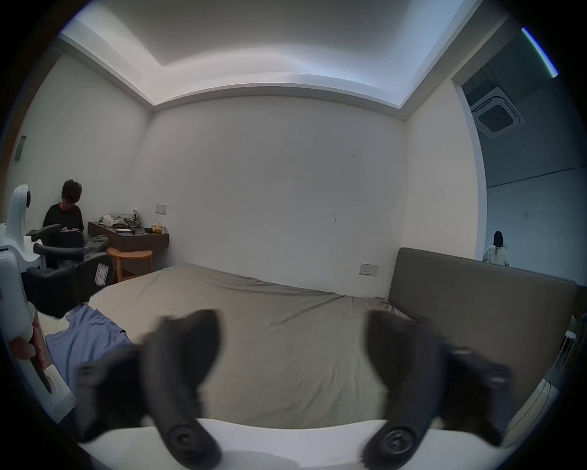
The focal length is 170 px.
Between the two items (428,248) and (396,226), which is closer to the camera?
(428,248)

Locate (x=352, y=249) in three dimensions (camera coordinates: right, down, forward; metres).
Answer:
(0.510, 0.120, 1.438)

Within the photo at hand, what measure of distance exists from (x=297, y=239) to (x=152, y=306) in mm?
1165

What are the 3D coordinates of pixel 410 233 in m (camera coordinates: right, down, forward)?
(1.016, -0.012, 1.293)

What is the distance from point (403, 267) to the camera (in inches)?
49.11

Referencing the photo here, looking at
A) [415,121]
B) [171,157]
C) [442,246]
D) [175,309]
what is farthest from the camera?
[171,157]

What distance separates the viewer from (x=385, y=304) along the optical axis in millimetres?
1293

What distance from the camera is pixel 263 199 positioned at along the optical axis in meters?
1.471

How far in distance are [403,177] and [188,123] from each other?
93.91 inches

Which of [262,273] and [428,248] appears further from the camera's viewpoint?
[262,273]

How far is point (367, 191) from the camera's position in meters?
1.420

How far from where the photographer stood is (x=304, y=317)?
0.950 meters

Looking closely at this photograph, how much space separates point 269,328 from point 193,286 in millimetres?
640

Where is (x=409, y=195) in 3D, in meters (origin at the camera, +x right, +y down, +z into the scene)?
(1.079, -0.373, 1.365)

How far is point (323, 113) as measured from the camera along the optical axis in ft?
4.651

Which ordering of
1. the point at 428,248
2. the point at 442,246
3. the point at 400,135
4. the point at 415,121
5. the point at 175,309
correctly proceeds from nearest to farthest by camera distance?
the point at 175,309, the point at 442,246, the point at 428,248, the point at 415,121, the point at 400,135

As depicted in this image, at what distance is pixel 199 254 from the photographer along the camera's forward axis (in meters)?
1.518

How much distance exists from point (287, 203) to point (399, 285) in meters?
1.188

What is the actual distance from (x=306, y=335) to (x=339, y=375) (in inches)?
11.57

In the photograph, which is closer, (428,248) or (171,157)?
(428,248)

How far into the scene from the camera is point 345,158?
1423mm

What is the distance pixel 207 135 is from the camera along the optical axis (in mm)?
1483

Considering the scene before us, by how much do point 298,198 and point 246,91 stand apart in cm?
131.5
